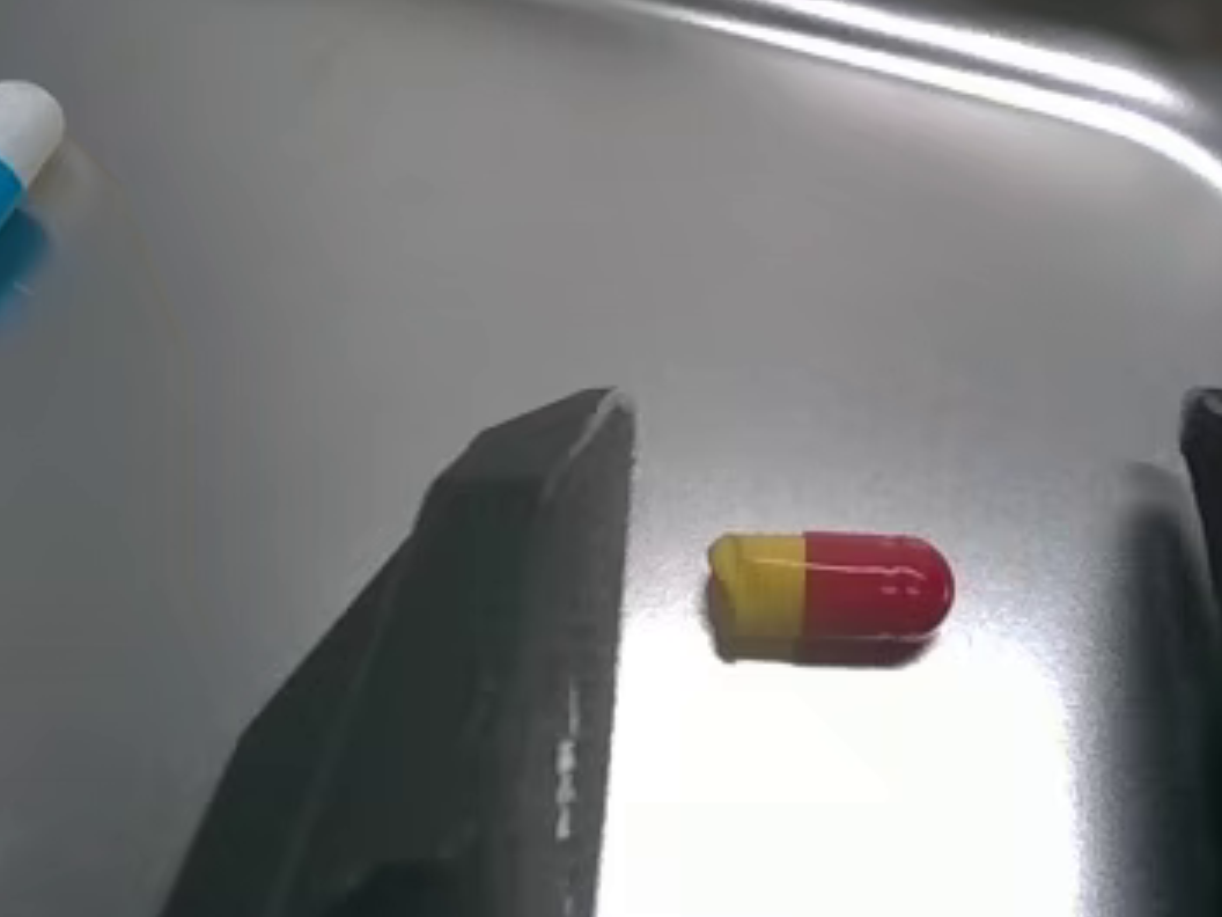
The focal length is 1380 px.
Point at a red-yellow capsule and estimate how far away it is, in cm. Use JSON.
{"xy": [827, 588], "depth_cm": 9.7}
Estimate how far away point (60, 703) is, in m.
0.09
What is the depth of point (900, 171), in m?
0.12
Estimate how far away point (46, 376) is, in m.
0.11
